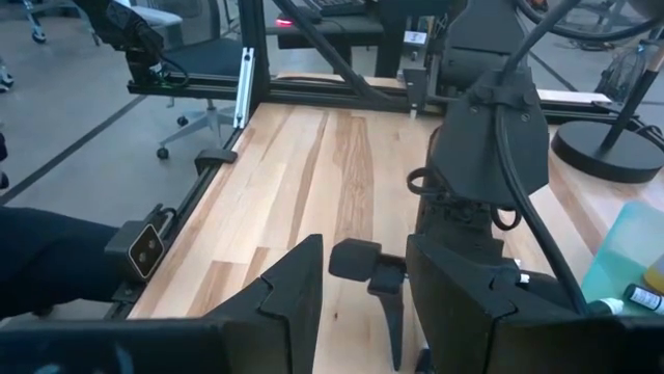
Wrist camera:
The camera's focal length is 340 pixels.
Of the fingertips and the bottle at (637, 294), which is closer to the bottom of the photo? The bottle at (637, 294)
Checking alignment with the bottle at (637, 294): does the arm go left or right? Right
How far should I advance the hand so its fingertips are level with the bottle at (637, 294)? 185 mm
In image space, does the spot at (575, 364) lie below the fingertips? Yes
